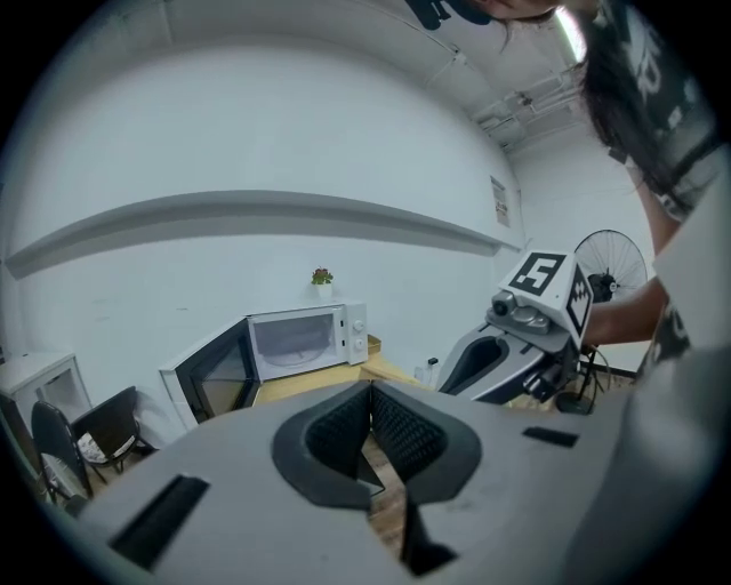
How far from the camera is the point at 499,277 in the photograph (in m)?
1.79

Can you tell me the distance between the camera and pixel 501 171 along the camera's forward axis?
1.69 metres

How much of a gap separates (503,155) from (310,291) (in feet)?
10.60

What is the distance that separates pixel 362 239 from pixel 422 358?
100.9cm

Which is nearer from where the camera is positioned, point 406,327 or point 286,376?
point 286,376

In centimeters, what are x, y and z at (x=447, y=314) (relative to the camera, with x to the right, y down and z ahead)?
(69.2, 19.4, 140.0)

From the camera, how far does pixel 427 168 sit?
106.1 cm

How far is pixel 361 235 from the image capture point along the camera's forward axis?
40.27 inches

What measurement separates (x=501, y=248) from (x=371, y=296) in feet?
6.11

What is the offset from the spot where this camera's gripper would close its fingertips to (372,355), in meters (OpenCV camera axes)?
(0.020, 0.238, 0.651)

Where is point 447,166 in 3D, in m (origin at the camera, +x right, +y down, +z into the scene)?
(0.663, -1.043, 1.163)

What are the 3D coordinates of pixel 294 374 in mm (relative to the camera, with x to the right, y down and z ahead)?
(-268, 303, 575)

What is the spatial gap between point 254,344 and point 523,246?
10.135 feet

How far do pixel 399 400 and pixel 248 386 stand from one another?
1.772 feet

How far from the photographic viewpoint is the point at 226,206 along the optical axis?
68.9 cm

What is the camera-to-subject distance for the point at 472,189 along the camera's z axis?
1314 millimetres

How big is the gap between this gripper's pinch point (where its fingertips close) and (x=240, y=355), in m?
0.51

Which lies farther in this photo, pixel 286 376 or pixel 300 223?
pixel 300 223

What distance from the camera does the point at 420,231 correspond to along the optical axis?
1.23 meters

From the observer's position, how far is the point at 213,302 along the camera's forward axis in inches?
27.04

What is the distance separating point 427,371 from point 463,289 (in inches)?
31.89

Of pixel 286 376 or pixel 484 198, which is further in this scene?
pixel 484 198

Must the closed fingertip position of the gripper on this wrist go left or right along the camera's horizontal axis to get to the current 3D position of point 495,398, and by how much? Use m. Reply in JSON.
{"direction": "right", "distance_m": 0.100}

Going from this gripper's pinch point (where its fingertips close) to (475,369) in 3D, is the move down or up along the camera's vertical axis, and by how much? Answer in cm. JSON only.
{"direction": "down", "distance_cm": 3.4}

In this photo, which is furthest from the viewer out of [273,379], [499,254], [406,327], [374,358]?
[499,254]

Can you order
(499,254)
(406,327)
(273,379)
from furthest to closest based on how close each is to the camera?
(499,254)
(406,327)
(273,379)

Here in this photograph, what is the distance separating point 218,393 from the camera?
260mm
